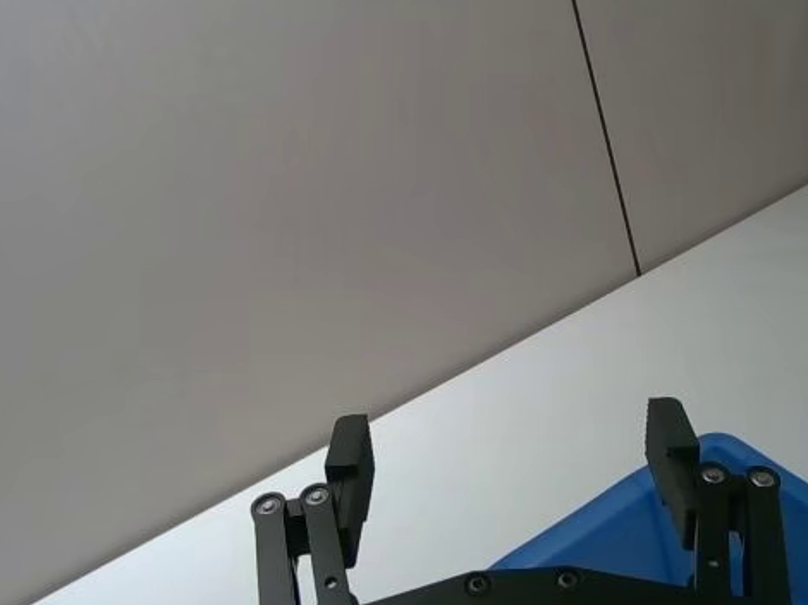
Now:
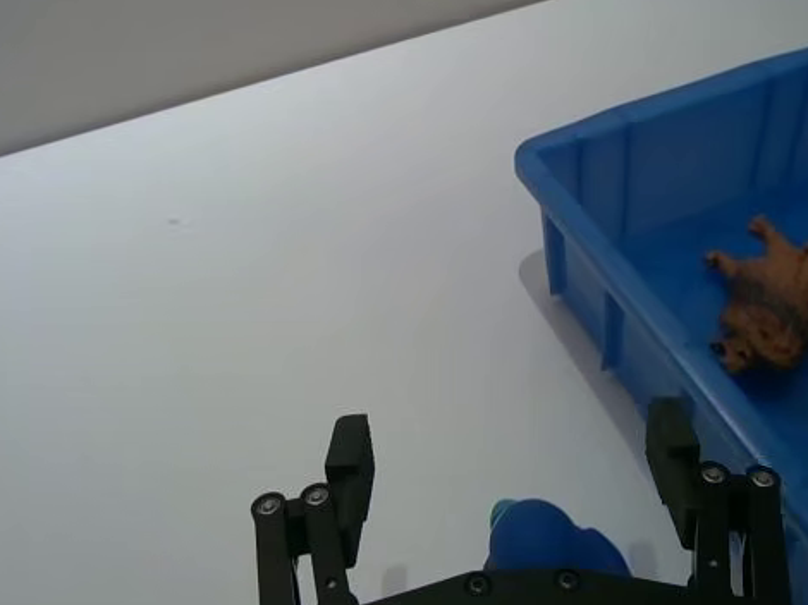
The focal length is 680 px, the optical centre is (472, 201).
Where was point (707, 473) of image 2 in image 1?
on the gripper
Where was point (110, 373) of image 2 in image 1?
out of view
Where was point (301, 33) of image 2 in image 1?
[240, 456]
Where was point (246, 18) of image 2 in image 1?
[184, 456]
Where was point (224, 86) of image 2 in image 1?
[167, 527]
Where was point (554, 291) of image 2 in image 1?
out of view
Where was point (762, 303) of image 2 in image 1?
out of view
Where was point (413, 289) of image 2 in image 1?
out of view
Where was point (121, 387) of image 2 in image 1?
out of view
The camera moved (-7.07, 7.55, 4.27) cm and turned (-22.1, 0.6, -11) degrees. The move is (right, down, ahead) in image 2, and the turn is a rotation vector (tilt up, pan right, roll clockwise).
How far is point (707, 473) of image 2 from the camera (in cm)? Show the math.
In image 1: it moves with the camera, so can't triangulate
Depth by eye ≈ 15.5 cm
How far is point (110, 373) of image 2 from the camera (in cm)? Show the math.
In image 1: out of view, so can't triangulate
Depth by eye ≈ 29.5 cm
